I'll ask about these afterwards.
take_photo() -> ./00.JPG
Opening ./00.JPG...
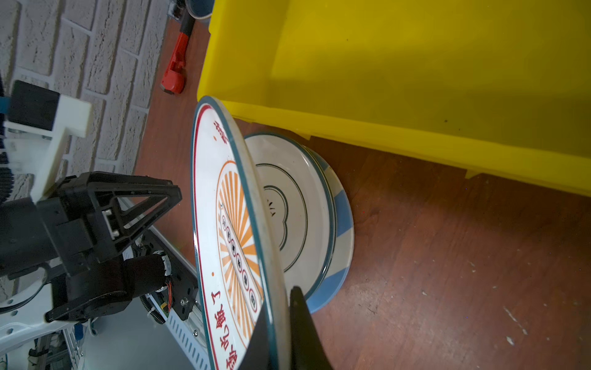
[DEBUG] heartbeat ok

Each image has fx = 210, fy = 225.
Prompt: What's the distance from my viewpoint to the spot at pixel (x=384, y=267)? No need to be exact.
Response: Close to 21 centimetres.

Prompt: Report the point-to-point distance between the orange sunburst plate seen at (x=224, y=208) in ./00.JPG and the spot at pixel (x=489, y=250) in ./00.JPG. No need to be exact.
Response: They're about 22 centimetres apart.

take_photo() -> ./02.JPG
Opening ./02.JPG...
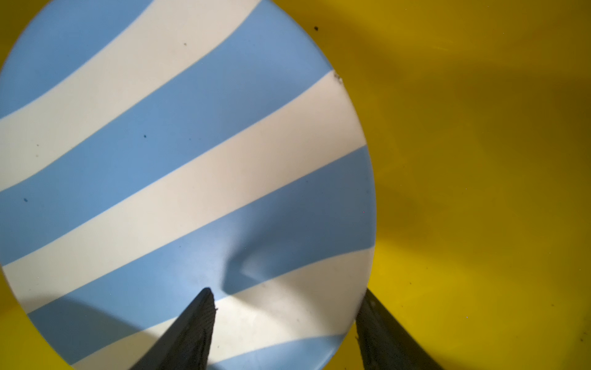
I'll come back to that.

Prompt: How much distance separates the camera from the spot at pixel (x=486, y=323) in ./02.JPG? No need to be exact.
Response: Roughly 12 centimetres from the viewpoint.

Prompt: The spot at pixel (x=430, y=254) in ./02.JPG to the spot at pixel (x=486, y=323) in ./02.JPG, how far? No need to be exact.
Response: ~5 centimetres

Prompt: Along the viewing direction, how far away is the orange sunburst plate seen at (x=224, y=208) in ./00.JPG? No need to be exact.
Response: About 18 centimetres from the camera.

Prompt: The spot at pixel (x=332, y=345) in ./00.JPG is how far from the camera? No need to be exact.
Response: 23 centimetres, roughly.

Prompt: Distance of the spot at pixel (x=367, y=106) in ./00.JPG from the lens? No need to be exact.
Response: About 22 centimetres from the camera.

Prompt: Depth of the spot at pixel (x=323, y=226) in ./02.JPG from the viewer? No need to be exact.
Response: The camera is 8 centimetres from the spot at pixel (x=323, y=226) in ./02.JPG.

